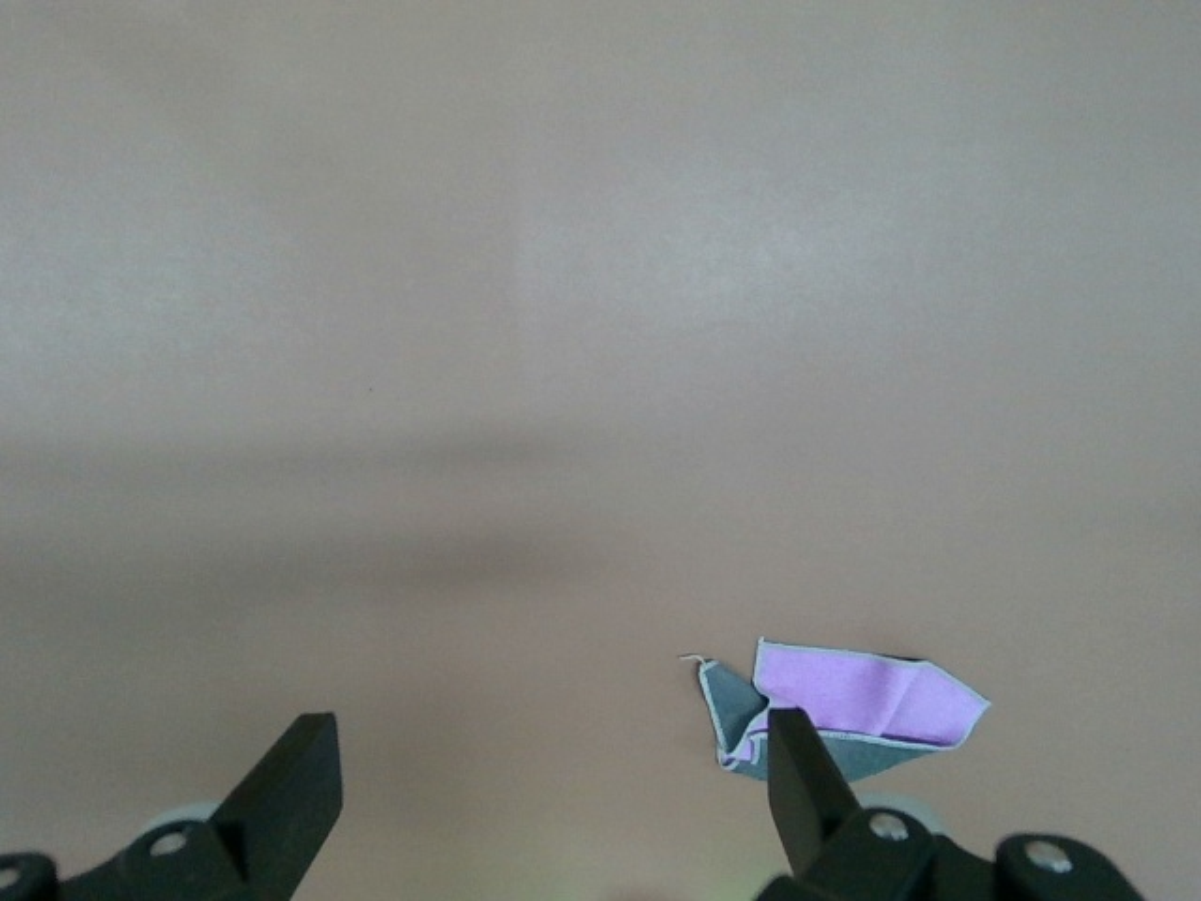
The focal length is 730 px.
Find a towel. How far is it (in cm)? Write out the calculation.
Location: (854, 699)
Endpoints: (709, 708), (985, 714)
Apparent size = √((985 - 709)² + (714 - 708)²) = 276 px
Physical size ≈ 25.5 cm
Depth = focal length · physical size / apparent size = 730 · 25.5 / 276 = 67.4 cm
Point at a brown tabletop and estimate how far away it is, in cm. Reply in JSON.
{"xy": [563, 280], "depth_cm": 61.0}
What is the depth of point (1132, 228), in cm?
59.5
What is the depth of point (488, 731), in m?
0.677
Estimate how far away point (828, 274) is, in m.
0.605
